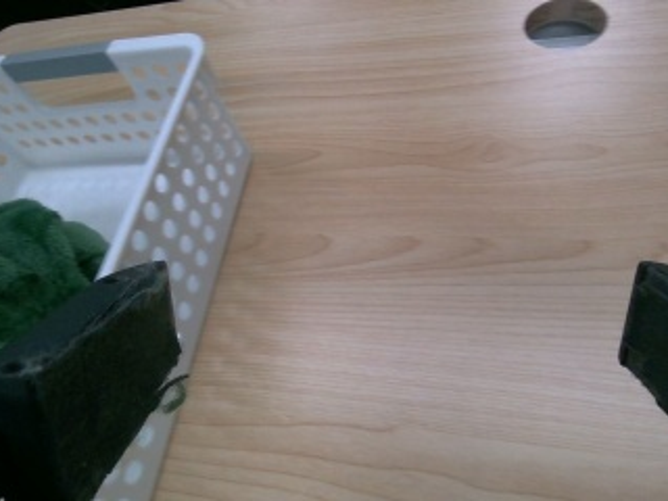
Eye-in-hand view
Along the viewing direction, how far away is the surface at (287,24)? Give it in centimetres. 35.9 centimetres
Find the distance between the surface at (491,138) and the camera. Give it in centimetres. 25.5 centimetres
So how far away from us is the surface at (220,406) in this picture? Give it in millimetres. 227 millimetres
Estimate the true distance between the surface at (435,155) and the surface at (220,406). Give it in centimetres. 17.8 centimetres
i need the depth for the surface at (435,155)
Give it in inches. 10.2 inches
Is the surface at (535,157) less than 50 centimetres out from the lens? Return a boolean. true
